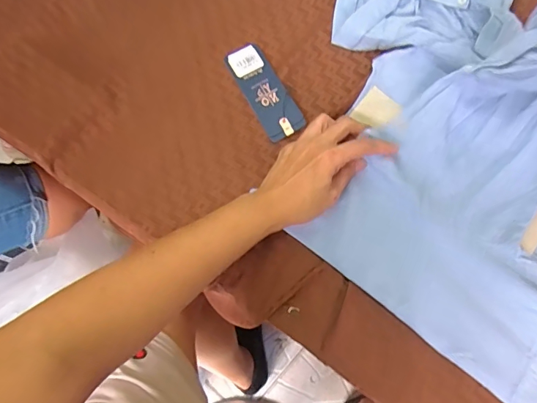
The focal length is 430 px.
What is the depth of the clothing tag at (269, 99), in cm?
50.5
